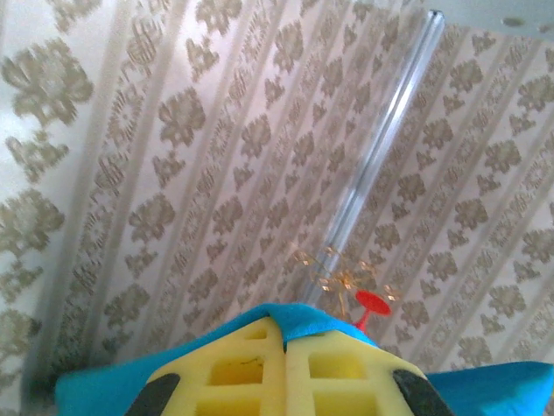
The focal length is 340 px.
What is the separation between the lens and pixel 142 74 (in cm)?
34.2

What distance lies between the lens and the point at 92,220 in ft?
1.225

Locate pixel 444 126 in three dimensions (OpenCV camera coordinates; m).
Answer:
(0.381, -0.186, 0.771)

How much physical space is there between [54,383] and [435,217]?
76.8 cm

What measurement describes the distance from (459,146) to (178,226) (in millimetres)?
633

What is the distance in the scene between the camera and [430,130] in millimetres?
787

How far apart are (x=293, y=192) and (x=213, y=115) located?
277mm

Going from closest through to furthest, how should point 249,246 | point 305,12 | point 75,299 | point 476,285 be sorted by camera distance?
1. point 75,299
2. point 305,12
3. point 249,246
4. point 476,285

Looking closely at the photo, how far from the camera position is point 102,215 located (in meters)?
0.379

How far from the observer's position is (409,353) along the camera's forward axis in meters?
0.820

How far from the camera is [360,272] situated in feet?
2.917

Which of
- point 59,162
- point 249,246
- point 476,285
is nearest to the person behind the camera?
point 59,162

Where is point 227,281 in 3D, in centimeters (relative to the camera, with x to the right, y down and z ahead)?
(-9.3, 13.7, 63.7)

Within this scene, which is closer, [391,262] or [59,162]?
[59,162]

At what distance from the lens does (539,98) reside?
672 mm

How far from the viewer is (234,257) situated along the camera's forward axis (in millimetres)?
622

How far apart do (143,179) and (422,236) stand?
2.131 ft

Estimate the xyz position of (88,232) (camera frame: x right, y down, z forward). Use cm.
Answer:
(-20.8, 2.7, 37.6)

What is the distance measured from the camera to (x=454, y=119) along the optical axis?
75.9 cm

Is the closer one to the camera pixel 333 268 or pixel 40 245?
pixel 40 245

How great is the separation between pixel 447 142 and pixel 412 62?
20.2 centimetres

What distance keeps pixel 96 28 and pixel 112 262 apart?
0.851 ft

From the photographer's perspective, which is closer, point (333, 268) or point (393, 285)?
point (393, 285)
